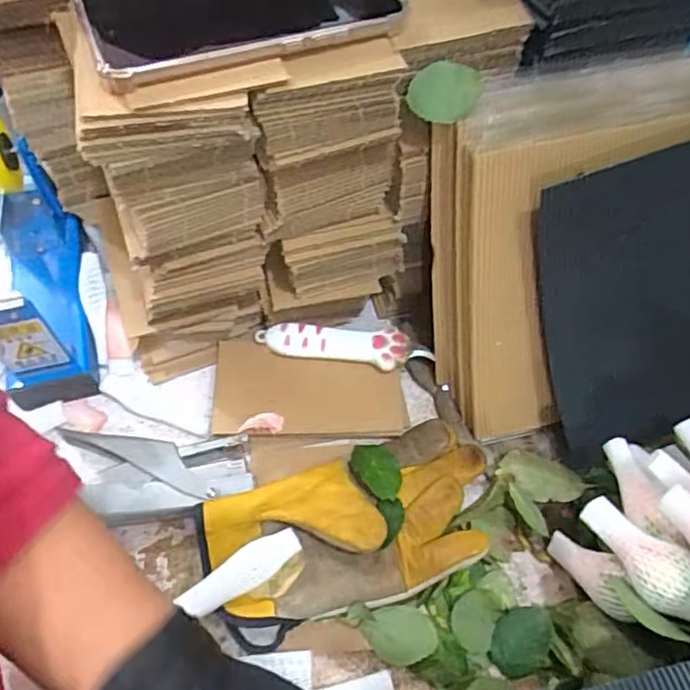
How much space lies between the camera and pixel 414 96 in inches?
14.11

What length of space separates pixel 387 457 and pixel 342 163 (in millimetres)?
205

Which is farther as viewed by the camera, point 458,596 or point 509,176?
point 458,596

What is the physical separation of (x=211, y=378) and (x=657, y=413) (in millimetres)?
330

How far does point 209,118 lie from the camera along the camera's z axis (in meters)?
0.312

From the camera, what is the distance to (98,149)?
31.1 cm

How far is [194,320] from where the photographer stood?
45.9 centimetres

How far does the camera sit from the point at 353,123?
0.351m

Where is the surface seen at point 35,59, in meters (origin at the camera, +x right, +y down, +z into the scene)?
(-0.212, -0.195, 0.427)

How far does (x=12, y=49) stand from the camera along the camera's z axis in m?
0.419

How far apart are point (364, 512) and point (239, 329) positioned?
188mm

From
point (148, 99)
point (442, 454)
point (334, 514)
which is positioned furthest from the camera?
point (442, 454)

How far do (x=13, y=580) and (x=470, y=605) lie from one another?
0.273 metres

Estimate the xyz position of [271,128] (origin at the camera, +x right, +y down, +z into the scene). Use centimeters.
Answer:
(-4.0, -11.7, 33.8)

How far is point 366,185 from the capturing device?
406 mm

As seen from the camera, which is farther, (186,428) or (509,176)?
(186,428)

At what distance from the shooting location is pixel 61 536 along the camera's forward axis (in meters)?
0.268

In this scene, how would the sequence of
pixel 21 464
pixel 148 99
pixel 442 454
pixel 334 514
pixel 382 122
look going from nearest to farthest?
pixel 21 464
pixel 148 99
pixel 382 122
pixel 334 514
pixel 442 454

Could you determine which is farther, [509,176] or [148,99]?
[509,176]

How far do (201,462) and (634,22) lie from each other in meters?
0.387

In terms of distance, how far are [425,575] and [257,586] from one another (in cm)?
10.8

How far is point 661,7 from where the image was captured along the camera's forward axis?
0.346 m

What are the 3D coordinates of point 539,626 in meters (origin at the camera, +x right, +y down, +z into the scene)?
(0.120, 0.173, 0.384)
